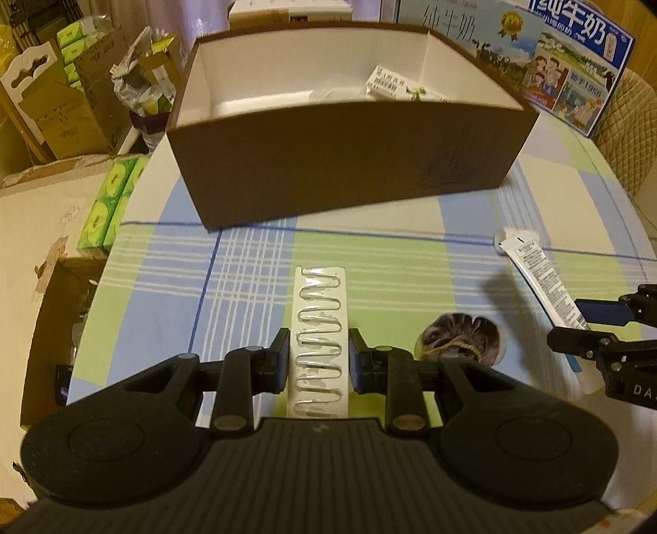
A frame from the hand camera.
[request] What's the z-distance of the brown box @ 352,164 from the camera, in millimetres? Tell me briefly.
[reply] The brown box @ 352,164 appears at a camera distance of 248 millimetres.
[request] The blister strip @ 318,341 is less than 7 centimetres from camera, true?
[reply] Nope
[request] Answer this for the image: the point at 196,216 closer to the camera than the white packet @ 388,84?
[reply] Yep
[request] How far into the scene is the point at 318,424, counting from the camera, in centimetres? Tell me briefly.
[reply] The z-distance from the camera to the point at 318,424 is 6.1 centimetres.
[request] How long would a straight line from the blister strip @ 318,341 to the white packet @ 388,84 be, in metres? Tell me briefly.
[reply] The distance separating the blister strip @ 318,341 and the white packet @ 388,84 is roughly 0.393 metres.
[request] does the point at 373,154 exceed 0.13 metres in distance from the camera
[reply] Yep
